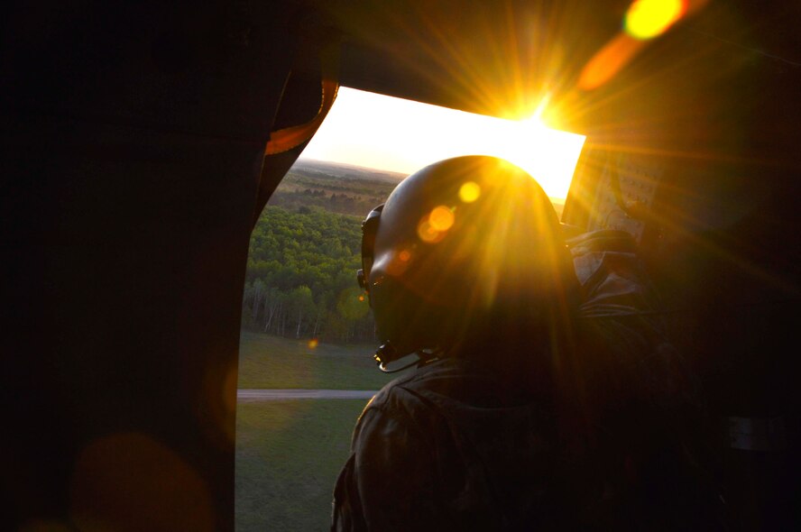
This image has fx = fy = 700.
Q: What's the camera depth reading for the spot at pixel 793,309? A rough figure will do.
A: About 1.32 m
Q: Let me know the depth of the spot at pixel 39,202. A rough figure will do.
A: About 0.75 m
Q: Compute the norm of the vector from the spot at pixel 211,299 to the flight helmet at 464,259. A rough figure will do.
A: About 0.32 m
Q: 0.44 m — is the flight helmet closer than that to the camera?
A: No
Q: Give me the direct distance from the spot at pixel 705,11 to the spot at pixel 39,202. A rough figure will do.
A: About 0.91 m
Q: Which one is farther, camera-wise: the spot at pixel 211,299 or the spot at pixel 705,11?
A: The spot at pixel 705,11
